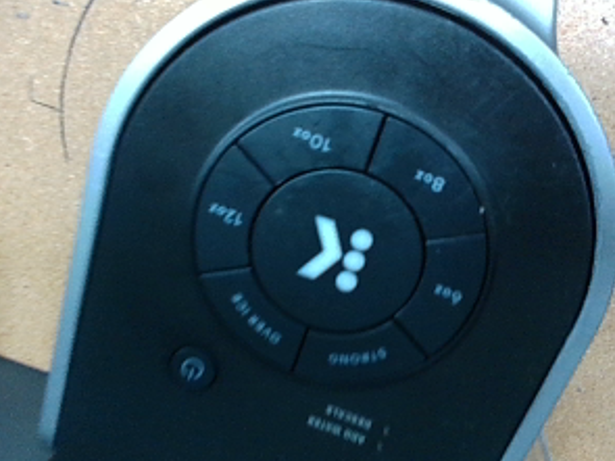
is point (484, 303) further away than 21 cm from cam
no
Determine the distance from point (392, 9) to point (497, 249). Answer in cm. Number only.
5.4
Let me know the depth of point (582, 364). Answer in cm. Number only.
47.6
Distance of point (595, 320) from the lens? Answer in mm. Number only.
138
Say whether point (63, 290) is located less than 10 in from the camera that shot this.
no
